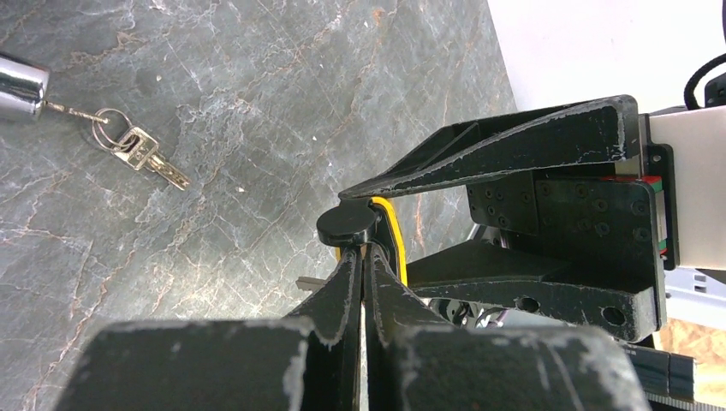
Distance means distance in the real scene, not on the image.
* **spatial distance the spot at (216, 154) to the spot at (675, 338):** 1.255 m
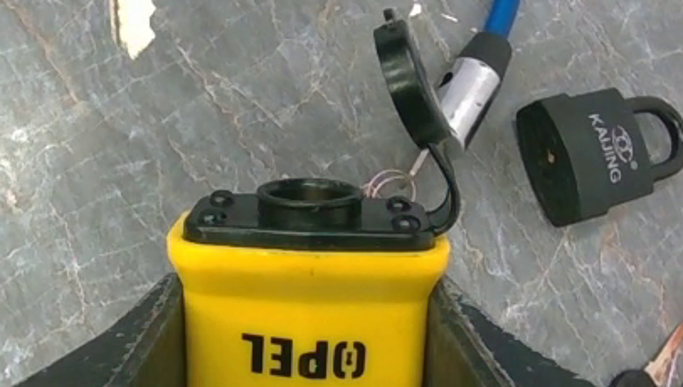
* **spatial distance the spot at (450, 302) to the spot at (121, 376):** 0.058 m
